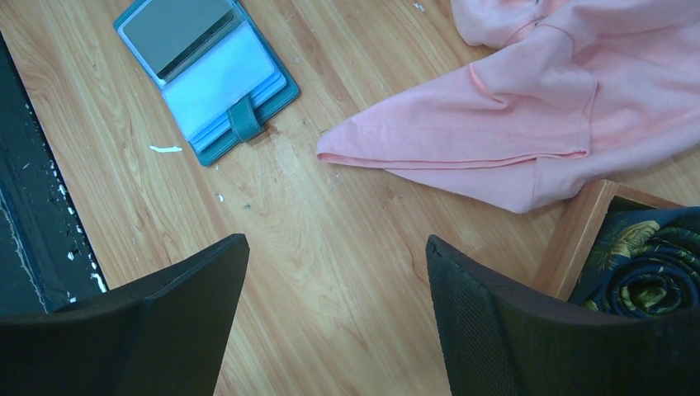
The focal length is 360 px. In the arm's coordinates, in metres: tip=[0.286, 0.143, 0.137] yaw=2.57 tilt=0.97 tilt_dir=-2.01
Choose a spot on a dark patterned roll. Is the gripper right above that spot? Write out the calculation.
Dark patterned roll: at (652, 263)
Going straight down, the gripper lands at: (369, 236)
Offset right in the image ≈ 0.157 m
Offset up in the image ≈ -0.013 m
Image right, in the arm's axes = (cos(yaw), sin(yaw)) = (cos(2.57), sin(2.57)) = (-0.841, 0.541)
Image up, in the arm's axes = (-sin(yaw), cos(yaw)) = (-0.541, -0.841)
Move = offset right × image right + offset up × image up = 0.157 × (-0.841, 0.541) + (-0.013) × (-0.541, -0.841) = (-0.125, 0.096) m
Goal = tip + move = (0.286, 0.143) + (-0.125, 0.096) = (0.161, 0.239) m
Length of the move = √((-0.125)² + 0.096²) = 0.158 m
Lined up (within 0.02 m)? 0.158 ≥ 0.02, so no
